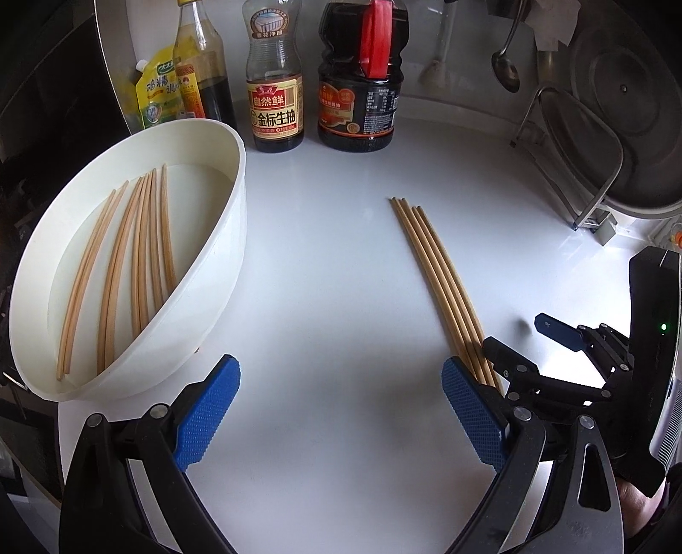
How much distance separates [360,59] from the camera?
0.677ft

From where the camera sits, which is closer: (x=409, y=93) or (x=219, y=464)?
(x=219, y=464)

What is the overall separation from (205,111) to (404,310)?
0.324 m

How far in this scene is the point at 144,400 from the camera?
14.5 centimetres

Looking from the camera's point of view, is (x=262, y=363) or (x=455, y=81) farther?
(x=455, y=81)

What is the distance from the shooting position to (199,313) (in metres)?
0.136

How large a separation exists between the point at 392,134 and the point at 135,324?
13.91 inches

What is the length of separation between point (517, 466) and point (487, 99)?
0.524 m

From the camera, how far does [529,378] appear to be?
0.377 ft

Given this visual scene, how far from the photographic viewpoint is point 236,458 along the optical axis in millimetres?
134

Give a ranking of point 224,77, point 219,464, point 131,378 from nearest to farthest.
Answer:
1. point 131,378
2. point 219,464
3. point 224,77

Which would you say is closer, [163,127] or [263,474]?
[263,474]

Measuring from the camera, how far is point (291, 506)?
0.119 metres

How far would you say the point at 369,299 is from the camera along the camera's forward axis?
0.202 meters

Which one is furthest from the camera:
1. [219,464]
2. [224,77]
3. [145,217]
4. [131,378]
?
[224,77]

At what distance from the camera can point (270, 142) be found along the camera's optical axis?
283mm

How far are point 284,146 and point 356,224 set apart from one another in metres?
0.152

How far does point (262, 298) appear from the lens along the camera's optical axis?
0.198 meters

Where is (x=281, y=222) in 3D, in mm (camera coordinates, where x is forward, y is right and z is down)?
(238, -56, -51)

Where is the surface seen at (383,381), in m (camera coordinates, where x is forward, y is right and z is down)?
(0.169, 0.030, 0.072)

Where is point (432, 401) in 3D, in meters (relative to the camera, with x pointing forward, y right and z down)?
(0.162, 0.065, 0.088)

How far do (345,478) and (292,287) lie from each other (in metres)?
0.147

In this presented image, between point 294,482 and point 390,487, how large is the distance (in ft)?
0.211
